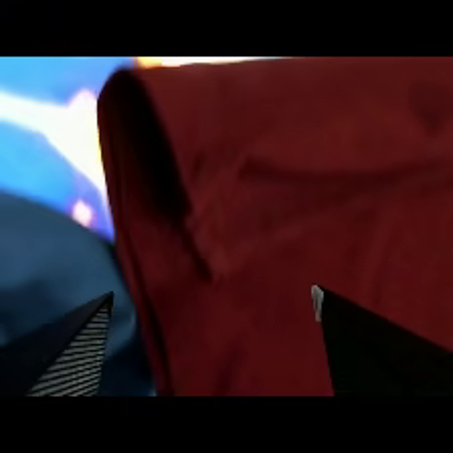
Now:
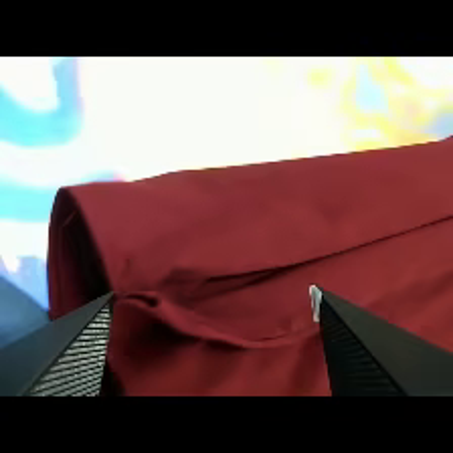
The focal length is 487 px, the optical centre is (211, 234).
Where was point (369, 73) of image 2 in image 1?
out of view
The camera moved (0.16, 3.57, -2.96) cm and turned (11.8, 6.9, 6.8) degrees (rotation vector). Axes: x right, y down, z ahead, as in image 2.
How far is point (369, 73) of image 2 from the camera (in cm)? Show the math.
Match in image 1: out of view, so can't triangulate
Depth ≈ 31.2 cm
